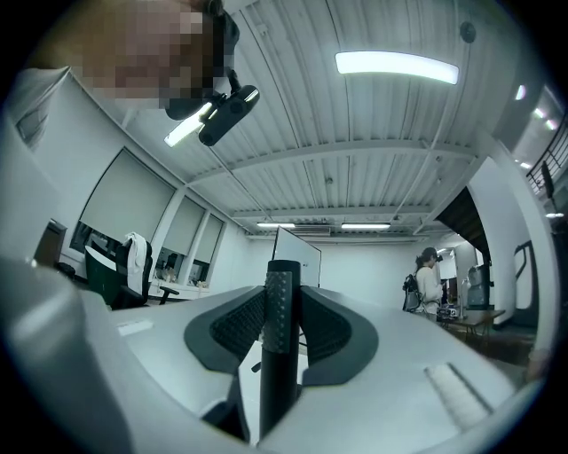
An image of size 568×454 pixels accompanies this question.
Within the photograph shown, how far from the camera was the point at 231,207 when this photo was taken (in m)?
3.764

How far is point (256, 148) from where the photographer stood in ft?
6.187

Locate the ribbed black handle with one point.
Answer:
[278, 337]

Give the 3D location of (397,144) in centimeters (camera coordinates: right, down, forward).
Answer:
(141.2, -98.8, 124.4)

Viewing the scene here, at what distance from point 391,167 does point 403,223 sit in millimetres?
2114

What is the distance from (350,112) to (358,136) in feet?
1.191

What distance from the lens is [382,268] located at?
323.3 cm

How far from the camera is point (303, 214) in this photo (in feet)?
10.456

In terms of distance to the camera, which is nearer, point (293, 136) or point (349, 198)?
point (293, 136)

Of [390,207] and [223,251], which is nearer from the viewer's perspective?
[390,207]

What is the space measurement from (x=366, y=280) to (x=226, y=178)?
440.9cm

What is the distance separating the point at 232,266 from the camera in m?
4.195

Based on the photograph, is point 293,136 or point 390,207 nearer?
point 293,136

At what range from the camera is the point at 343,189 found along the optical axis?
7.836 feet

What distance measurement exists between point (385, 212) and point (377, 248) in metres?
1.569

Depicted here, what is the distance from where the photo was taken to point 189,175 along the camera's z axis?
2626mm

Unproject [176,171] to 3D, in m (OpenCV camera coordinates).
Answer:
(-2.344, -1.099, 2.318)

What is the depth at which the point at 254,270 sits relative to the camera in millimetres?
4492
